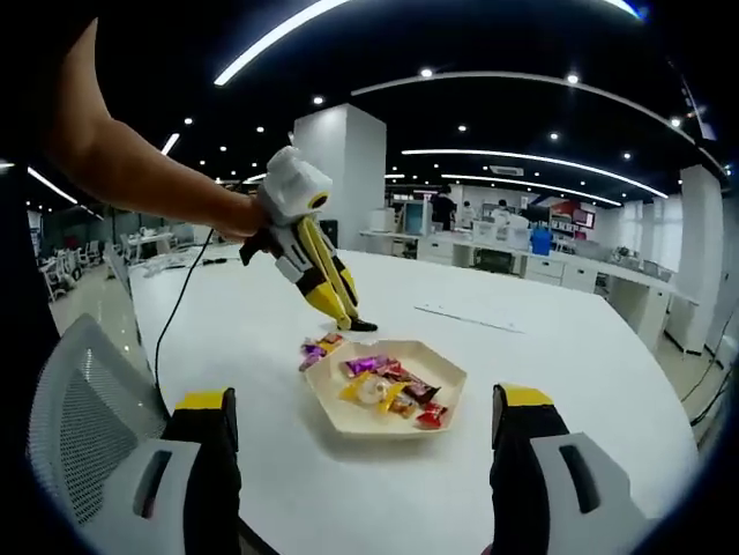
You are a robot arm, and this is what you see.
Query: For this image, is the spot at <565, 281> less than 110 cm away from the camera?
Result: no
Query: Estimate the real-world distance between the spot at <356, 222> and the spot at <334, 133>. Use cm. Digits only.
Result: 123.4
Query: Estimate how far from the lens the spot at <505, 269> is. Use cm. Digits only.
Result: 295.9
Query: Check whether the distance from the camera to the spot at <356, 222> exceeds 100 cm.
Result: yes
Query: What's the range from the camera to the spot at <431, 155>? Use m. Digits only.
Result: 5.173
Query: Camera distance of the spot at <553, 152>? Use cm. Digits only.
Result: 332.5
